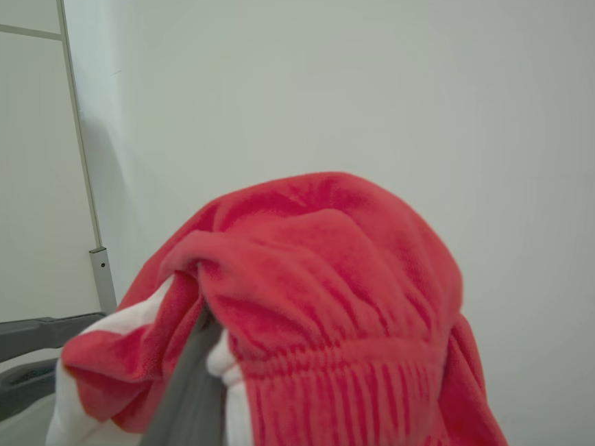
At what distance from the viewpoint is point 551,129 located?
47.9 centimetres

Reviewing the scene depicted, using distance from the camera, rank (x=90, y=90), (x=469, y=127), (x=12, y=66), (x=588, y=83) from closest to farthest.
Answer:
(x=588, y=83)
(x=469, y=127)
(x=12, y=66)
(x=90, y=90)

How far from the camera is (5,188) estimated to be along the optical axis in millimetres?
648

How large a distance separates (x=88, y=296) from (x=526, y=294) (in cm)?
93.9

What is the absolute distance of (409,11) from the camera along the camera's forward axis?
0.538m

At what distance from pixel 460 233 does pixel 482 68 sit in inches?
9.17

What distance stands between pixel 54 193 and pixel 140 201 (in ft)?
0.662

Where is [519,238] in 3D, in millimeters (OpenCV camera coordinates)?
(314, 24, 520)

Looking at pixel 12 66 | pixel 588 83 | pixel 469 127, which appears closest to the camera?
pixel 588 83

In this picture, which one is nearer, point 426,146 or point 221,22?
point 426,146

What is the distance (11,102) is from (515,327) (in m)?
1.053

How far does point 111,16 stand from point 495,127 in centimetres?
83.2

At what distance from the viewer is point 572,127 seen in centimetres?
46.8

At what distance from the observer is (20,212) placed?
67.2 centimetres

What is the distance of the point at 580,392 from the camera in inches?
19.93

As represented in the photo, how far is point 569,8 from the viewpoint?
446mm

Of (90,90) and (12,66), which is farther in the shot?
(90,90)

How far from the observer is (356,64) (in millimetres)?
596

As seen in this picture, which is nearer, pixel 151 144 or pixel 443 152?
pixel 443 152

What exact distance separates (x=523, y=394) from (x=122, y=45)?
43.40 inches

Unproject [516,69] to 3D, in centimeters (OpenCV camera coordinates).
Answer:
(28.1, -19.8, 48.6)

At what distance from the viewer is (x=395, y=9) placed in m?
0.547

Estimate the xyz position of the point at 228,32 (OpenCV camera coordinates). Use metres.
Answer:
(-0.148, -0.395, 0.716)
